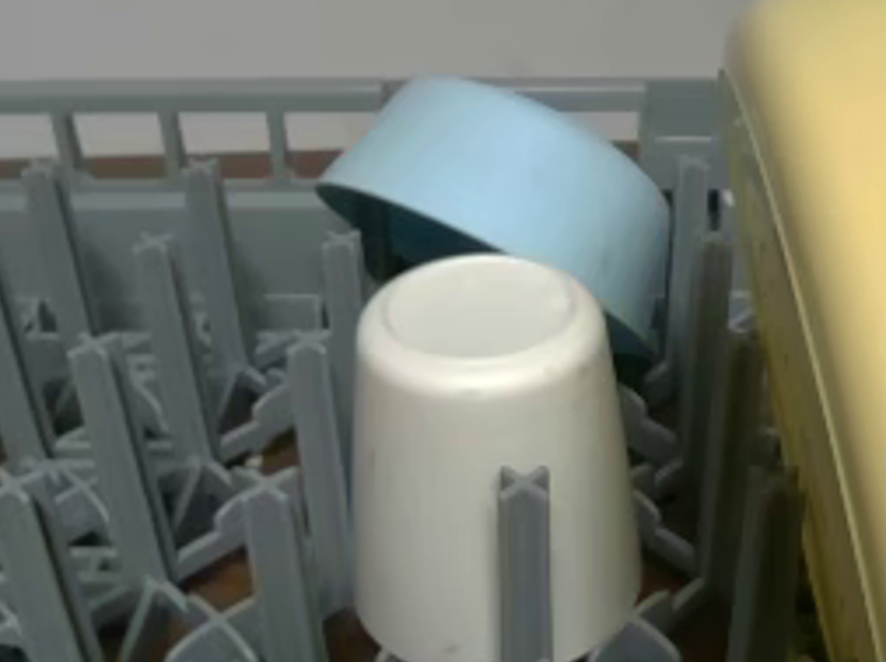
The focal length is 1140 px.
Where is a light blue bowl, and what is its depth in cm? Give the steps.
Location: (478, 173)
Endpoints: (363, 142), (662, 261)
Apparent size = sqrt((662 - 363)^2 + (261 - 142)^2) = 322 px
Physical size ≈ 9.6 cm
Depth = focal length * physical size / apparent size = 1140 * 9.6 / 322 = 34.0 cm
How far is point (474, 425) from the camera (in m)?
0.242
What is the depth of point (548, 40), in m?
0.585
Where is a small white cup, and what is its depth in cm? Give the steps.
Location: (485, 362)
Endpoints: (355, 467), (628, 467)
Apparent size = 628 - 355 = 273 px
Physical size ≈ 6.3 cm
Depth = focal length * physical size / apparent size = 1140 * 6.3 / 273 = 26.3 cm
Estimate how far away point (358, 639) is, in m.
0.310
